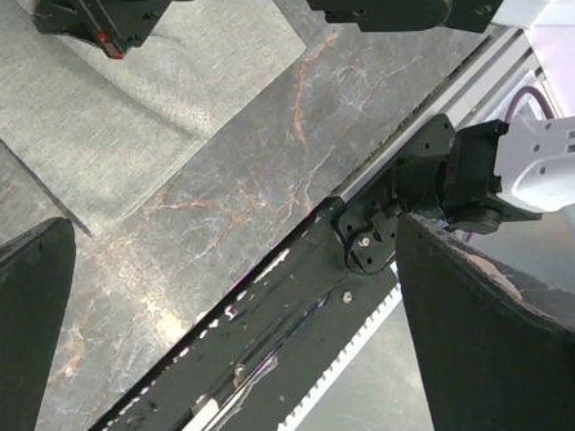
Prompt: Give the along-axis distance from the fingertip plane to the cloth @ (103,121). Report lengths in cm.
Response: The forward distance from the fingertips along the tool axis to the cloth @ (103,121) is 21.2 cm.

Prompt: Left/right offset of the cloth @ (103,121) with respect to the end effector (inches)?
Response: The lateral move that lines the hand up with the cloth @ (103,121) is 3.9 in left.

